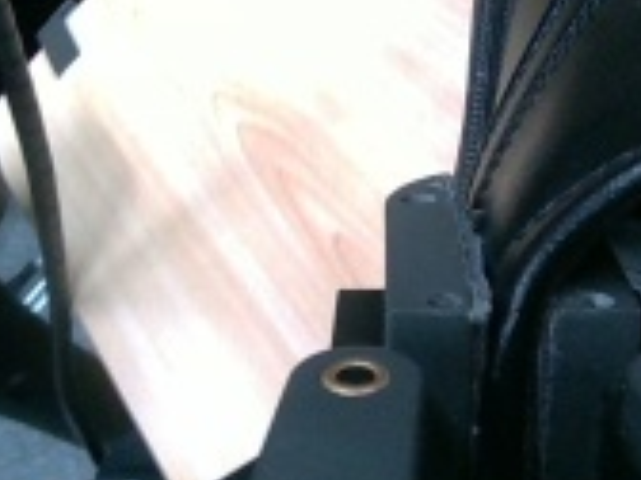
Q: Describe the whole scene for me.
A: A pale wood-grain surface fills the middle and is washed out by bright light. Black hardware, including a rounded part with a brass-coloured ring, takes up the lower right, with a dark, seamed, shiny item above it. A dark cable runs down the left side, with dark shapes and a bit of grey-blue background beyond the surface's edge.
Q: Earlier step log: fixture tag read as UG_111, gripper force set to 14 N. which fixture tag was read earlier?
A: The fixture tag was UG_111.
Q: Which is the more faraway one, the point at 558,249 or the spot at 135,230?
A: Of the point at 558,249 and the spot at 135,230, the more remote from the camera is the spot at 135,230.
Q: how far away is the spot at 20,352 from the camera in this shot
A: The spot at 20,352 sits 51.9 cm from the camera.
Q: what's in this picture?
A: A close-up of black gripper or robot hardware over a brightly lit, light wood-grain surface, with a dark cable on the left and a dark, shiny item with raised seams at the upper right.
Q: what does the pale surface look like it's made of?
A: It looks like wood or a wood-grain laminate.
